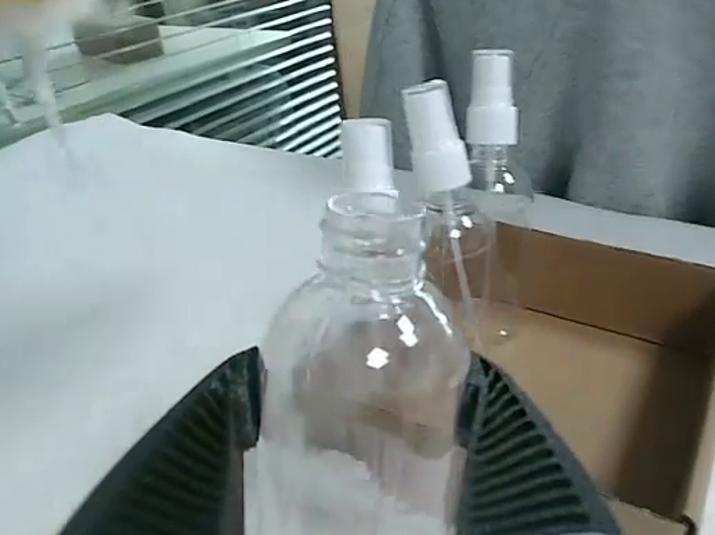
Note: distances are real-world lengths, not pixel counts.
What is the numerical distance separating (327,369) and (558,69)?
1.263 ft

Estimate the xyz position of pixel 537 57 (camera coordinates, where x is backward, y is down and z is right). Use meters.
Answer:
(-0.442, -0.148, 0.127)

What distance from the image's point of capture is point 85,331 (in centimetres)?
39.2

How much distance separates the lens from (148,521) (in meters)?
0.086

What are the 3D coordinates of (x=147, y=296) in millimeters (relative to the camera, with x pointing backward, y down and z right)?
(-421, 20, -141)

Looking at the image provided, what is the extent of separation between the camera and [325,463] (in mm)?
129

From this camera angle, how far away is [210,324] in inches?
15.53

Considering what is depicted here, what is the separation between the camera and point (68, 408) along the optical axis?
337mm

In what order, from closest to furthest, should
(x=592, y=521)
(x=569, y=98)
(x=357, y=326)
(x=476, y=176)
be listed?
(x=592, y=521)
(x=357, y=326)
(x=476, y=176)
(x=569, y=98)

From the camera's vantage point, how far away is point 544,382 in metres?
0.335

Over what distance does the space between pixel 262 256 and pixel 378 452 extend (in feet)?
1.124

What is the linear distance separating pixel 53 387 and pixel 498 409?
0.309 meters

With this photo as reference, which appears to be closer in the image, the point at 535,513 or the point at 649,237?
the point at 535,513

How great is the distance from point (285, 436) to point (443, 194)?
0.181 metres

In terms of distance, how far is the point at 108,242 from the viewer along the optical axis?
0.482 meters

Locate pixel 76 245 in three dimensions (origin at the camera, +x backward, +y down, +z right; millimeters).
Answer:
(-481, -17, -214)

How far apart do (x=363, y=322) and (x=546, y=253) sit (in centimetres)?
26.7

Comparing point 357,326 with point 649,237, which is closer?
point 357,326

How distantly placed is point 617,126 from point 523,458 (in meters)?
0.404

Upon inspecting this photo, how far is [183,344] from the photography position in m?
0.378

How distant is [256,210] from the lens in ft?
1.689

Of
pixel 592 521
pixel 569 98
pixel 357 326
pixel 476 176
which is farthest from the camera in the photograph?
pixel 569 98

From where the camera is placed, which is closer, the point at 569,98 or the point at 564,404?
the point at 564,404
